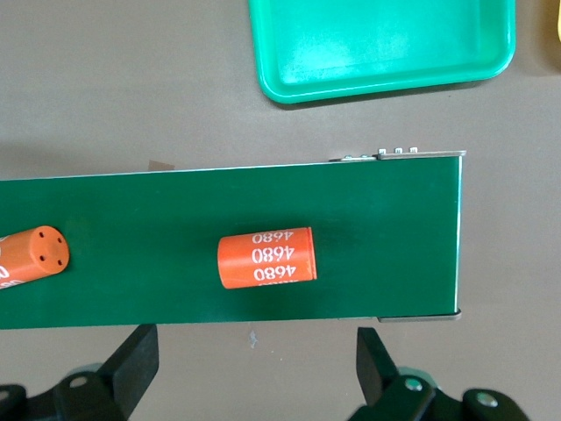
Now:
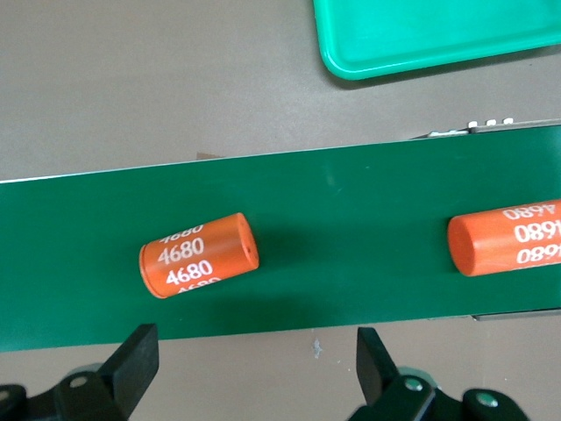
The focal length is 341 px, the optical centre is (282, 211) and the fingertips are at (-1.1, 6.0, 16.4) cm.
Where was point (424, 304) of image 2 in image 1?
[333, 306]
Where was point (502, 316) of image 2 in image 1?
[402, 319]
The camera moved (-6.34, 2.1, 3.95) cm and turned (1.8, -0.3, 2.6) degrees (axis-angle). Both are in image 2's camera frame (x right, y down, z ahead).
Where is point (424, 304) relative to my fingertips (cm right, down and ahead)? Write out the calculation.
Match in image 1: (333, 306)
Lens distortion: small
Corrected for the turn = (333, 306) rotated by (-1.8, 0.3, -2.6) degrees = (340, 315)
Shift in x = 340 - 424 = -84 px
Pixels from centre = 340 - 282 = 58 px
Depth = (focal length * move right - pixels from centre * move ahead) / shift = (341 * (-6.34) - 58 * 3.95) / (-84) = (-2161.94 - 229.1) / (-84) = -2391.04 / (-84) = 28.5 cm
Right of the camera = (x - centre x) * depth / focal length = (424 - 282) * 28.5 / 341 = 11.9 cm
Down from the camera = (y - centre y) * depth / focal length = (304 - 211) * 28.5 / 341 = 7.8 cm
Offset = (right, down, depth) - fingertips = (11.9, 7.8, 28.5) - (-1.1, 6.0, 16.4) = (13.0, 1.8, 12.1) cm
Between the fingers? no
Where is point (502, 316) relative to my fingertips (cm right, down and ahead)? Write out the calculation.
Match in image 1: (402, 319)
Lens distortion: small
Corrected for the turn = (402, 319) rotated by (-1.8, 0.3, -2.6) degrees = (410, 325)
Shift in x = 410 - 502 = -92 px
Pixels from centre = 410 - 282 = 128 px
Depth = (focal length * move right - pixels from centre * move ahead) / shift = (341 * (-6.34) - 128 * 3.95) / (-92) = (-2161.94 - 505.6) / (-92) = -2667.54 / (-92) = 29.0 cm
Right of the camera: about 19.0 cm
Down from the camera: about 9.0 cm
Offset = (right, down, depth) - fingertips = (19.0, 9.0, 29.0) - (-1.1, 6.0, 16.4) = (20.1, 3.0, 12.6) cm
Between the fingers? no
